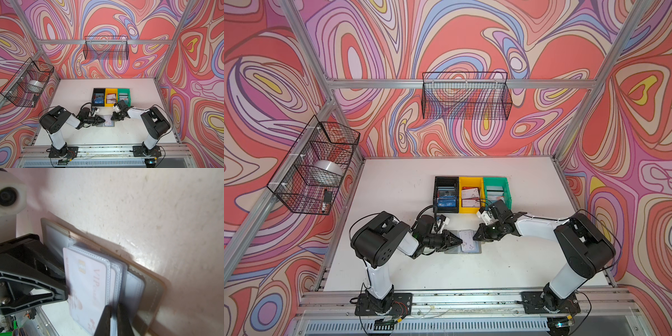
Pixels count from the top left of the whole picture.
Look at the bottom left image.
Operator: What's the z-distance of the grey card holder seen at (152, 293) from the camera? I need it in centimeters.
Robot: 7.8 centimeters.
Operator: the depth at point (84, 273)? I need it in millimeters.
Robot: 103 millimeters.
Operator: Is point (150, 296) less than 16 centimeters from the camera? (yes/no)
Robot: Yes.
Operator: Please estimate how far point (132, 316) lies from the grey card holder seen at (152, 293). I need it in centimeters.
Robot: 2.6 centimeters.
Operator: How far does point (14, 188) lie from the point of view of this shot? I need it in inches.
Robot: 4.2 inches.
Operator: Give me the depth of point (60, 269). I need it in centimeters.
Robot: 13.6 centimeters.
